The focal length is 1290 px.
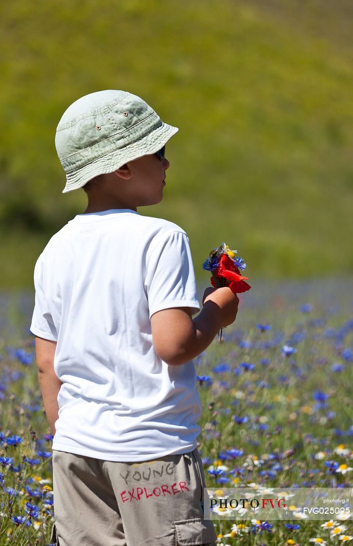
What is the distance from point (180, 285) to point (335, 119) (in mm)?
41303

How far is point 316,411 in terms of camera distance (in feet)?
25.5

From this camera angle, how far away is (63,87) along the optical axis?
3828cm

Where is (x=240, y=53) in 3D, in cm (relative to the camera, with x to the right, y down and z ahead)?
(225, -767, 4516)

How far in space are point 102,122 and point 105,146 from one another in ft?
0.20

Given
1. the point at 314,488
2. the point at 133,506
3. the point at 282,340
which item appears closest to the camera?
the point at 133,506

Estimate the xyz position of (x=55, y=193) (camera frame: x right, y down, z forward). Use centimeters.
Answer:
(-286, -189, 3058)

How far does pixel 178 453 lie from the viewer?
2.95 meters

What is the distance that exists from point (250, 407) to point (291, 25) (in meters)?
43.4

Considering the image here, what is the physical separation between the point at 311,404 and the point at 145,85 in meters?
33.1

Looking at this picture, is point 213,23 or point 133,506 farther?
point 213,23

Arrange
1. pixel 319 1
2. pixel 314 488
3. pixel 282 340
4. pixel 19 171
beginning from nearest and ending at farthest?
pixel 314 488, pixel 282 340, pixel 19 171, pixel 319 1

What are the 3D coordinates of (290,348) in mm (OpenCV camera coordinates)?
(554, 366, 6301)

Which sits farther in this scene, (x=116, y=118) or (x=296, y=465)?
(x=296, y=465)

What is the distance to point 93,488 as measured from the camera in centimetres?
309

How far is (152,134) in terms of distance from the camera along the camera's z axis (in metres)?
3.27

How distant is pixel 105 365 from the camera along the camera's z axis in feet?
10.0

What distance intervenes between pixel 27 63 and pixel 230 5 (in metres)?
12.6

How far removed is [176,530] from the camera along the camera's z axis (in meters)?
2.89

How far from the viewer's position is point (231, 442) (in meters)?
6.29

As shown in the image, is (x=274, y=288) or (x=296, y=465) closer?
(x=296, y=465)

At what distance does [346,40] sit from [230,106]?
10717 millimetres

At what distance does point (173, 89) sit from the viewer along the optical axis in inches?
1640
